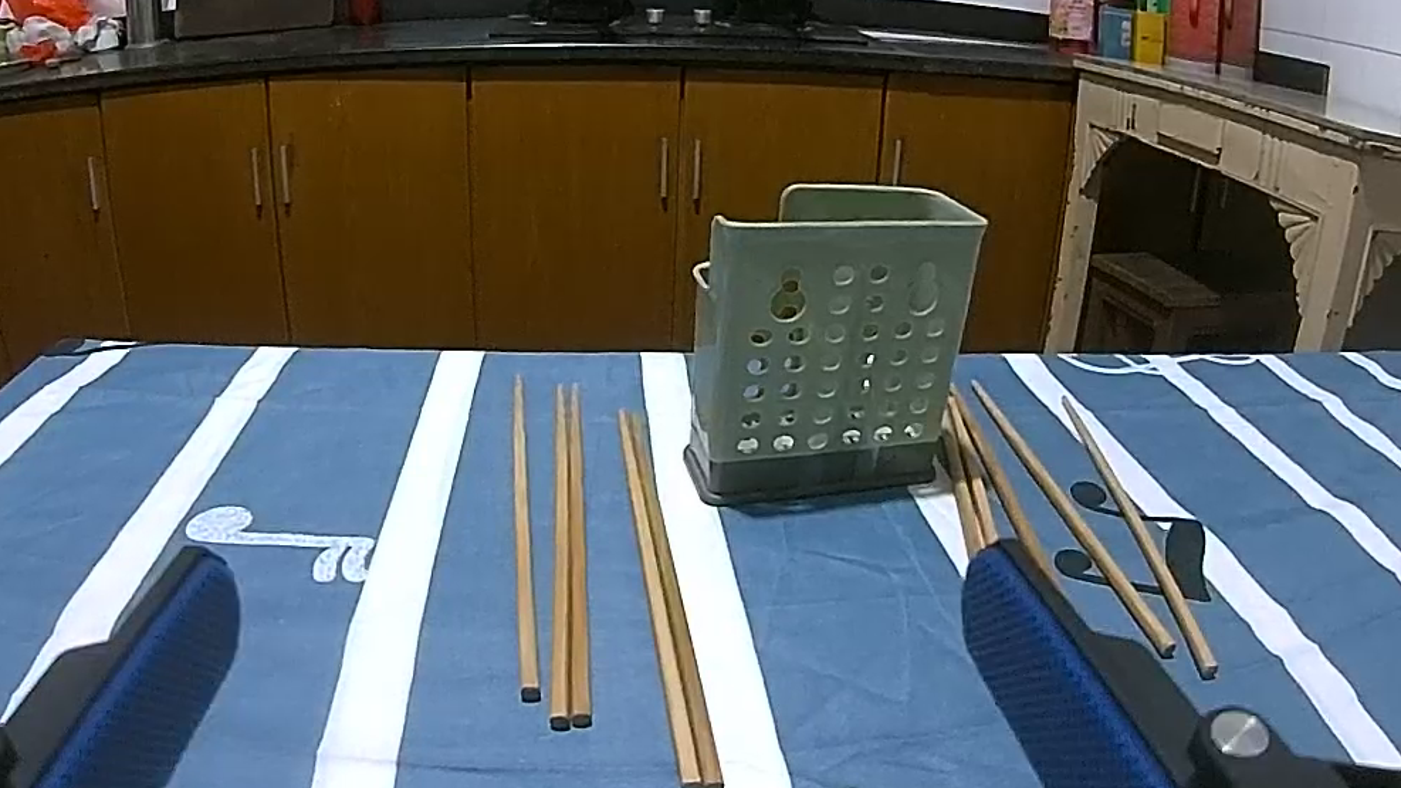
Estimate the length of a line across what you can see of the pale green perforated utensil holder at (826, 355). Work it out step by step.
True span ~ 15.7 cm
Edges: (824, 496), (844, 185)
Span in pixels = sqrt((844 - 824)**2 + (496 - 185)**2) = 312 px
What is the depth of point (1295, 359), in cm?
57.8
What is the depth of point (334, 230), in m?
1.575
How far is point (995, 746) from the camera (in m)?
0.261
